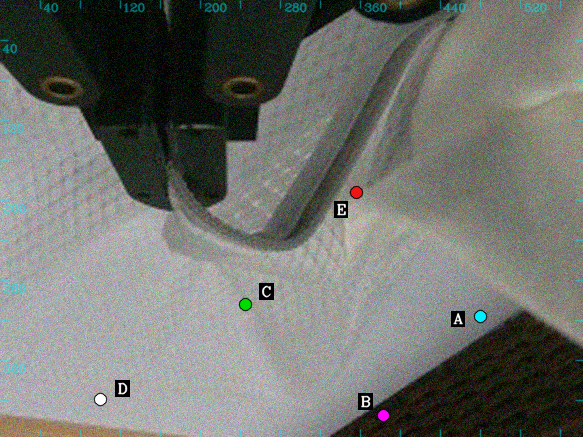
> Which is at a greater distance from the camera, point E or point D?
point D
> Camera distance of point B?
40.3 centimeters
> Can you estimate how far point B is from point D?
21.4 centimeters
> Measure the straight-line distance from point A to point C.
15.8 centimeters
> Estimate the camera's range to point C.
27.9 centimeters
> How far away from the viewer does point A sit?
34.0 centimeters
